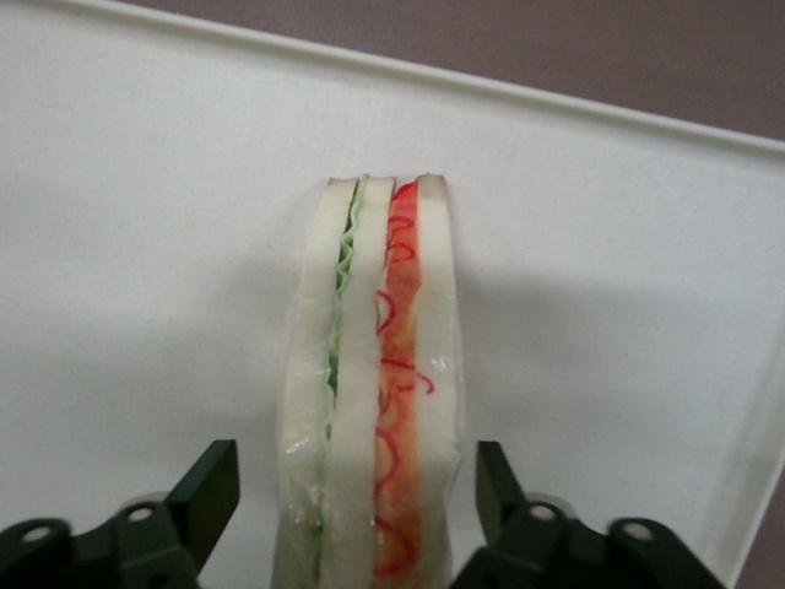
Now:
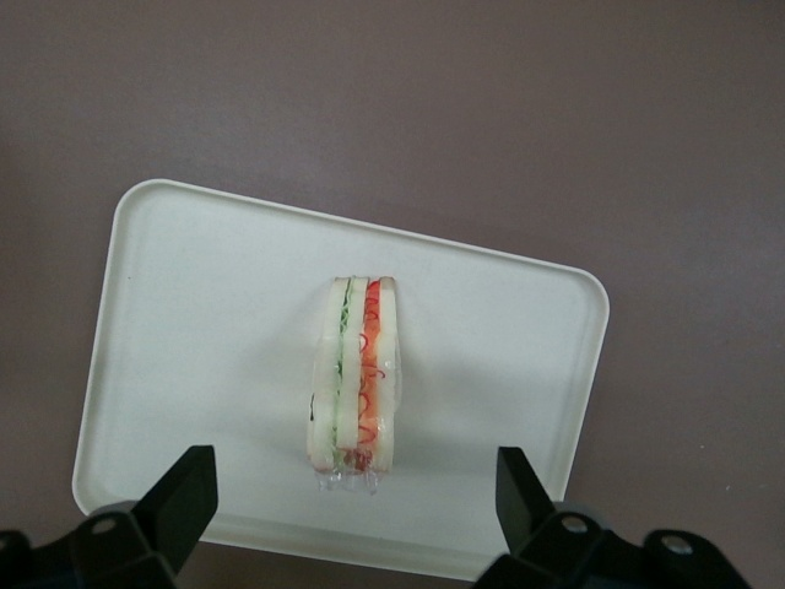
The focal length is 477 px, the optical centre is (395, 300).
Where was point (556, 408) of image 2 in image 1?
[737, 414]
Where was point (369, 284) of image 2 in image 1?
[397, 189]
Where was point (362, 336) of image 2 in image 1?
[382, 298]
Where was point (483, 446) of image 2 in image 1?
[601, 478]
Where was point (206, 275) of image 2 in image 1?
[87, 180]
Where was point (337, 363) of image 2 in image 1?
[328, 362]
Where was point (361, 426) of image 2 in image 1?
[381, 520]
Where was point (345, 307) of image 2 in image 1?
[347, 236]
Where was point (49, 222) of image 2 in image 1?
out of view
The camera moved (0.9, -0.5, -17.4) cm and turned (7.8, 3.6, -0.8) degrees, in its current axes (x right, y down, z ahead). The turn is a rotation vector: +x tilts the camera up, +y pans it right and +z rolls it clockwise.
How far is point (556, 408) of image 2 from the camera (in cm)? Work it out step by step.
Same point in image 1: (737, 414)
Lens distortion: small
Corrected for the turn = (737, 414) rotated by (-7.8, -3.6, 0.8) degrees = (705, 484)
Parallax in x = 705 - 556 = 149 px
Pixels from centre = 705 - 395 = 310 px
Depth = (focal length × move right - pixels from centre × move ahead) / parallax = (477 × 0.9 - 310 × (-17.4)) / 149 = (429.3 - (-5394)) / 149 = 5823.3 / 149 = 39.1 cm
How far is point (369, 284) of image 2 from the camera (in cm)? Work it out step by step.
Same point in image 1: (397, 189)
Lens distortion: small
Corrected for the turn = (397, 189) rotated by (-7.8, -3.6, 0.8) degrees = (368, 255)
Parallax in y = 255 - 284 = -29 px
Pixels from centre = 255 - 300 = -45 px
Depth = (focal length × move down - pixels from centre × move ahead) / parallax = (477 × (-0.5) - (-45) × (-17.4)) / (-29) = (-238.5 - 783) / (-29) = -1021.5 / (-29) = 35.2 cm
